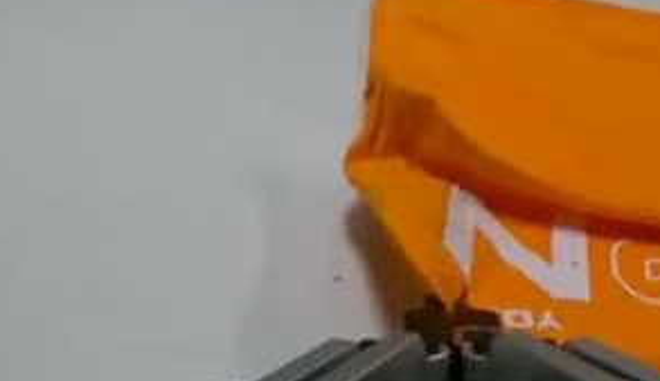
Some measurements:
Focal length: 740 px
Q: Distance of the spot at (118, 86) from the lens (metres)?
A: Looks like 0.351 metres.
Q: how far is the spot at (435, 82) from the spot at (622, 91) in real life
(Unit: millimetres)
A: roughly 104 millimetres
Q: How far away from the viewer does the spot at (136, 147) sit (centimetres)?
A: Somewhere near 31.5 centimetres.
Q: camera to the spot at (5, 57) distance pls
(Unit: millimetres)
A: About 363 millimetres from the camera.
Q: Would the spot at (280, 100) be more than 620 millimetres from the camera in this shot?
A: nope
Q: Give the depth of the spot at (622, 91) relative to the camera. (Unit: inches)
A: The spot at (622, 91) sits about 14.9 inches away.
